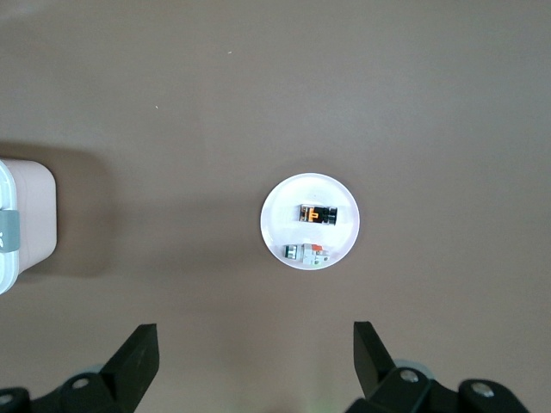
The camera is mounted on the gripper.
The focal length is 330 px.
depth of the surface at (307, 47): 590mm
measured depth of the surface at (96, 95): 617mm
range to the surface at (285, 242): 645mm
